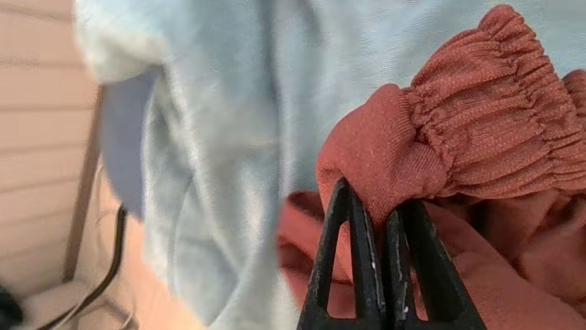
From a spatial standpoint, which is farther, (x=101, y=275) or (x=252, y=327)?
(x=101, y=275)

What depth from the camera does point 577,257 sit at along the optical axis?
0.16m

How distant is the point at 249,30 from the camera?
0.915ft

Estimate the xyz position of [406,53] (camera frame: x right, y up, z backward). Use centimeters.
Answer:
(6.8, 6.6, -24.9)

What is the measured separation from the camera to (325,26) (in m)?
0.27

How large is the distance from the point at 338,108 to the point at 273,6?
8.2cm

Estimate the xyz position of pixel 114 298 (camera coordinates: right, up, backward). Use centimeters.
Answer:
(-58.6, -44.4, -145.3)

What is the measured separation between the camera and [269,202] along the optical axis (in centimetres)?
29.7

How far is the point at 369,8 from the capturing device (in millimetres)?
260

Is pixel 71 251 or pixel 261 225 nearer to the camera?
pixel 261 225

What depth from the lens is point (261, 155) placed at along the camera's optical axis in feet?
0.94

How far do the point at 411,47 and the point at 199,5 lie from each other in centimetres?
12.9

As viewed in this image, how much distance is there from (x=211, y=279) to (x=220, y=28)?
20.2 centimetres

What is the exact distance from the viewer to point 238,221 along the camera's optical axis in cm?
31.9

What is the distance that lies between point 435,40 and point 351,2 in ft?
0.18

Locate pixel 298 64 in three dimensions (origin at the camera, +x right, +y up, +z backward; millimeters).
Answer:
(5, 64, -278)

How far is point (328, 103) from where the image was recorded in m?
0.27

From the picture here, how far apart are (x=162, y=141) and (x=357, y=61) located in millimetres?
196

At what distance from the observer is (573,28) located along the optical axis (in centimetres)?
22.5

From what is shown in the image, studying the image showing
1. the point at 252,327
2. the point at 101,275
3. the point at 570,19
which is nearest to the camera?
the point at 570,19

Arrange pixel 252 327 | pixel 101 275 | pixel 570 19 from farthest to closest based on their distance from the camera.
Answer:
pixel 101 275
pixel 252 327
pixel 570 19

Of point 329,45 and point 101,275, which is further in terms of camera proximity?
point 101,275

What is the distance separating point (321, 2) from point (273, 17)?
3.5 centimetres
